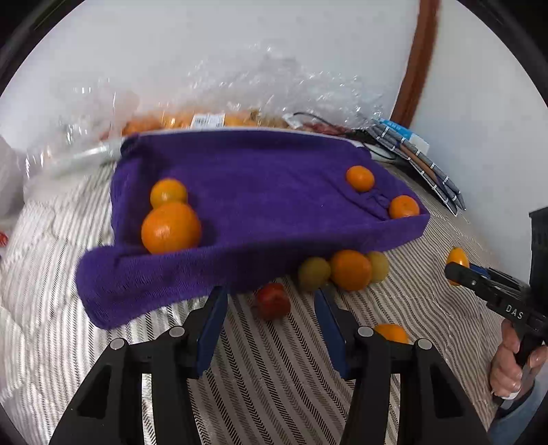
Q: Is it more than 10 centimetres from the camera to the purple towel at (257, 191)?
A: yes
Q: If I drew a straight line from the purple towel at (257, 191) to the surface at (318, 243), how long would it be?
A: 10.4 centimetres
Q: Give an estimate of the distance between the small red fruit at (273, 301) and the surface at (205, 229).
A: 8.7 centimetres
Q: Find the depth of the surface at (318, 243).
A: 14.6 centimetres
Q: Looking at this photo, what's the depth of the small red fruit at (273, 301)?
A: 12.5 centimetres
